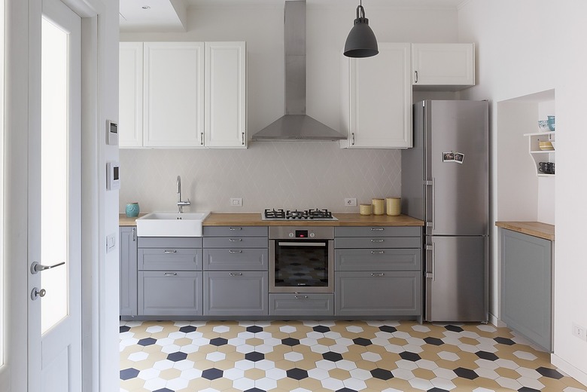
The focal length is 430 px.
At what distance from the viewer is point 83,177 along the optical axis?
79.1 inches

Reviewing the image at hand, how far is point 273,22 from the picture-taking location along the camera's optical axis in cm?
438

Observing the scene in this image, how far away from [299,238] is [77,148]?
7.21 ft

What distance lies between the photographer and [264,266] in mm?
3820

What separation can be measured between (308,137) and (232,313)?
1.72m

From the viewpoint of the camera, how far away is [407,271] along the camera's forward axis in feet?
12.7

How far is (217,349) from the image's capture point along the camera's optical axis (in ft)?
10.7

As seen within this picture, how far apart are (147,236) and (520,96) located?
130 inches

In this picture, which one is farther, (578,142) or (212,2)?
(212,2)

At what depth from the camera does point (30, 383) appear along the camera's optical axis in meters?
1.53

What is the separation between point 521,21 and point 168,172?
3.43m

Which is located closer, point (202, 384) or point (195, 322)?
point (202, 384)

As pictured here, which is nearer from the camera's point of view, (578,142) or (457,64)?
(578,142)

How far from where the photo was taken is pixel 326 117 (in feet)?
14.5

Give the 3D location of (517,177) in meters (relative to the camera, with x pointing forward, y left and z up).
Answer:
(3.75, -1.94, 0.16)

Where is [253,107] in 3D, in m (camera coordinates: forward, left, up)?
(4.39, 0.40, 0.90)

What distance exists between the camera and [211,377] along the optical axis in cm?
282

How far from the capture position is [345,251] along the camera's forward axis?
12.6 feet

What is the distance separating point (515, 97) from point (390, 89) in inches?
42.2

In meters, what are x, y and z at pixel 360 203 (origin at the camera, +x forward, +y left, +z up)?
(4.50, -0.70, -0.07)

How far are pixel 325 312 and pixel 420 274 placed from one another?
91 centimetres
